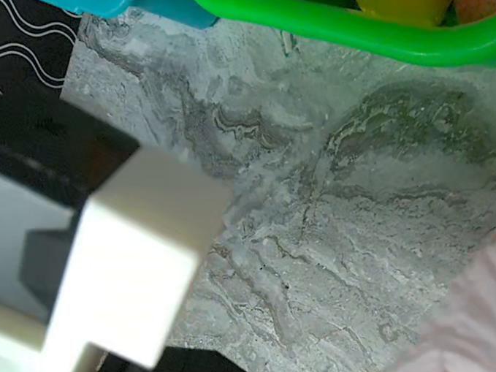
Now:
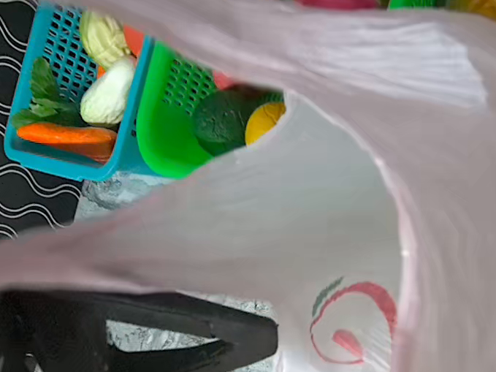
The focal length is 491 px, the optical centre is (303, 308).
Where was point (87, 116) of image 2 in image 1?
out of view
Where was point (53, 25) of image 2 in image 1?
out of view
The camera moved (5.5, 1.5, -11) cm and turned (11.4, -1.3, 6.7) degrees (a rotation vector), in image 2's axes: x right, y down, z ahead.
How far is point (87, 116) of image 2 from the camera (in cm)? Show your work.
Same point in image 1: out of view, so can't triangulate
Depth by eye ≈ 60.7 cm
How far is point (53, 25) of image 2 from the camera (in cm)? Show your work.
Same point in image 1: out of view, so can't triangulate
Depth by eye ≈ 63.1 cm
